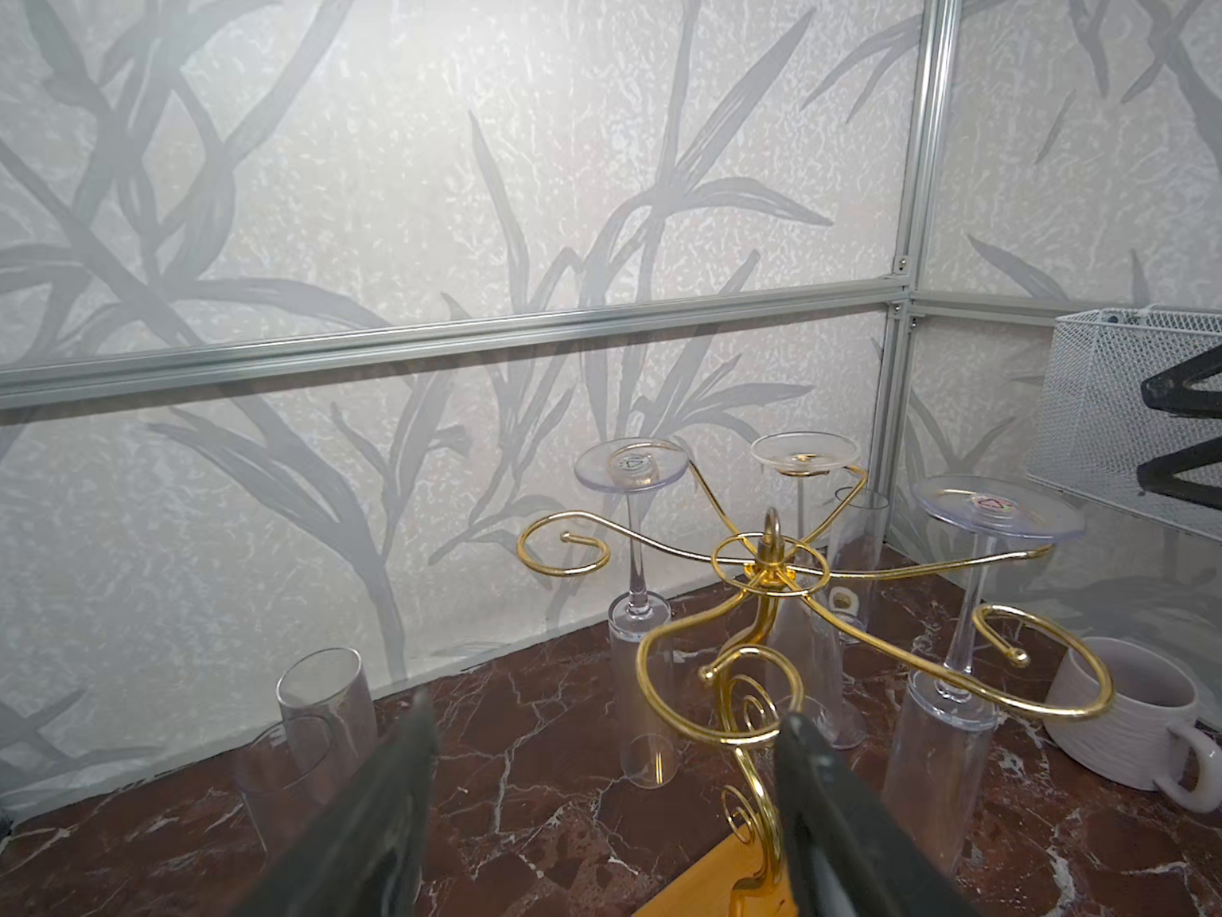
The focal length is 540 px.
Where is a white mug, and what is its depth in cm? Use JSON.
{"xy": [1133, 746], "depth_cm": 47.9}
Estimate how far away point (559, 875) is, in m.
0.448
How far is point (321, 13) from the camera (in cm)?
48.0
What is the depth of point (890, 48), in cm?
73.3
